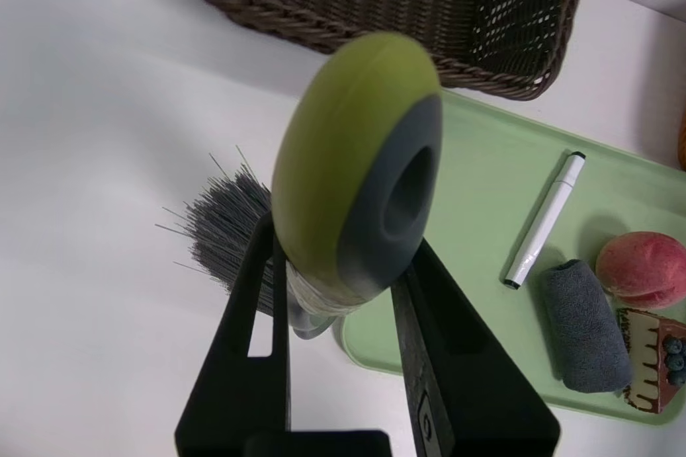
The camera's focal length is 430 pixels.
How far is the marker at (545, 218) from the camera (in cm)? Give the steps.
Actual size ≈ 15.4 cm
Edge pixels: (510, 287), (579, 152)
Size in the image = sqrt((579 - 510)^2 + (287 - 152)^2) = 152 px
Distance from the camera = focal length * actual size / size in the image = 430 * 15.4 / 152 = 43.6 cm
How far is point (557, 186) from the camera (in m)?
0.419
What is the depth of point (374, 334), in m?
0.398
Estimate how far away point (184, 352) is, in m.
0.370
